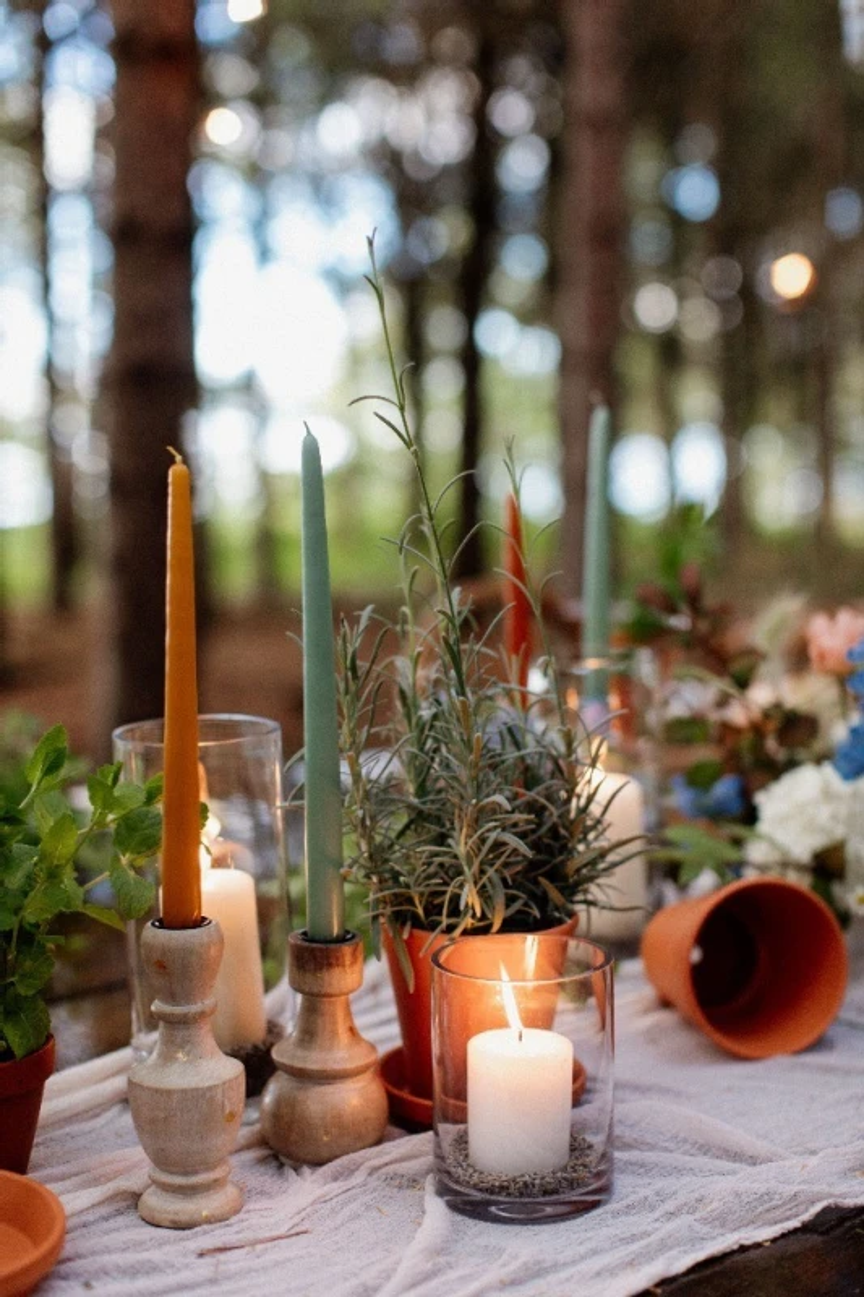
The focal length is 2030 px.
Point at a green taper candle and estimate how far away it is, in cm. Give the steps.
Pixel: (318, 714)
Edge pixels: (308, 432), (328, 937)
Apparent size = √((328 − 308)² + (937 − 432)²) = 505 px
Real size ≈ 26.8 cm
Distance = focal length × real size / apparent size = 2030 × 26.8 / 505 = 107.7 cm
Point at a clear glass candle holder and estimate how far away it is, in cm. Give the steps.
Pixel: (226, 874)
Edge pixels: (219, 715), (252, 1091)
Apparent size = √((252 − 219)² + (1091 − 715)²) = 377 px
Real size ≈ 22.3 cm
Distance = focal length × real size / apparent size = 2030 × 22.3 / 377 = 120.1 cm
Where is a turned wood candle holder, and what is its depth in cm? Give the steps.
Pixel: (185, 1085)
Edge pixels: (182, 929), (188, 1228)
Apparent size = √((188 − 182)² + (1228 − 929)²) = 299 px
Real size ≈ 14.8 cm
Distance = focal length × real size / apparent size = 2030 × 14.8 / 299 = 100.5 cm
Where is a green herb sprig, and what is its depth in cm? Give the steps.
Pixel: (461, 753)
Edge pixels: (370, 240), (500, 928)
Apparent size = √((500 − 370)² + (928 − 240)²) = 700 px
Real size ≈ 38.4 cm
Distance = focal length × real size / apparent size = 2030 × 38.4 / 700 = 111.4 cm
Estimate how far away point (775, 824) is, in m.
1.402
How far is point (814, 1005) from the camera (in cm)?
127.4
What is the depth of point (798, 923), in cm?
130.2
